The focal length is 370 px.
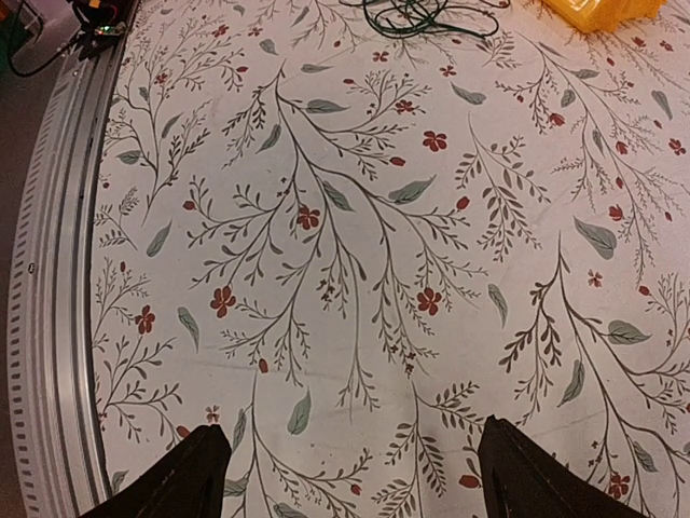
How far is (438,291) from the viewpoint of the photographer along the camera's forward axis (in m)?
0.197

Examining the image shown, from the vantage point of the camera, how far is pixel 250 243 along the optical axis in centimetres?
22.6

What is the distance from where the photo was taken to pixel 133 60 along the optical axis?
0.330 meters

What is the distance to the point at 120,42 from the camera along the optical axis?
14.04 inches

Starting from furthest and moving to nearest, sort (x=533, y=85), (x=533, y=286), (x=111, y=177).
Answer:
(x=111, y=177) → (x=533, y=85) → (x=533, y=286)

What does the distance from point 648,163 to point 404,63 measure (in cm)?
19.9

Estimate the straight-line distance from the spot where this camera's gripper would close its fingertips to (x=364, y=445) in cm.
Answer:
9.7

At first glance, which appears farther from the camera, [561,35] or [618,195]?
[561,35]

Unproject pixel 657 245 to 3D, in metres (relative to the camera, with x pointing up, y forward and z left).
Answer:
(0.007, 0.179, -0.201)

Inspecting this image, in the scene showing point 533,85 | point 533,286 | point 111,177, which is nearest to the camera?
point 533,286

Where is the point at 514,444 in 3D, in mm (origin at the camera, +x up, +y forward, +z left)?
(-46, 75, -41)

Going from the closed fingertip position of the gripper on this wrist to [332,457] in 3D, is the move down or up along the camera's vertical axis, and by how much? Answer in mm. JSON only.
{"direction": "down", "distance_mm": 55}

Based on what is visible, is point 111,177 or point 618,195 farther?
point 111,177

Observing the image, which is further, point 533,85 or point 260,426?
point 533,85

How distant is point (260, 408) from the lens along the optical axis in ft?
0.632

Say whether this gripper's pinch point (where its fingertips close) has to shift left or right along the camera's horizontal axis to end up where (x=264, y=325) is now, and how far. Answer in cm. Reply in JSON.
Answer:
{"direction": "left", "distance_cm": 4.9}

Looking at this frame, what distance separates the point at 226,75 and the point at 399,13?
16.2 cm

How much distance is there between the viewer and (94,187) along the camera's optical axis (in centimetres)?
27.4

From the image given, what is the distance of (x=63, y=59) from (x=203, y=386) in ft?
1.772

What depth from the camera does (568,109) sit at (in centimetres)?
21.9

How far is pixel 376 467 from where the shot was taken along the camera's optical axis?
0.173m

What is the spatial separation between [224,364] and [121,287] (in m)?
0.106

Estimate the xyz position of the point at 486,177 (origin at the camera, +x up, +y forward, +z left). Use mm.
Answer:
(49, 213, -87)

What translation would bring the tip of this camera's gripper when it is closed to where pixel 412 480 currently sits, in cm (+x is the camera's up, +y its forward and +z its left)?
(-6.5, 7.4, -3.3)

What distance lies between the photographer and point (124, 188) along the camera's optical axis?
0.867 feet

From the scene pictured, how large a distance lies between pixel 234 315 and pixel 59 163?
0.282 metres

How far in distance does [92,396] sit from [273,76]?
28.6 cm
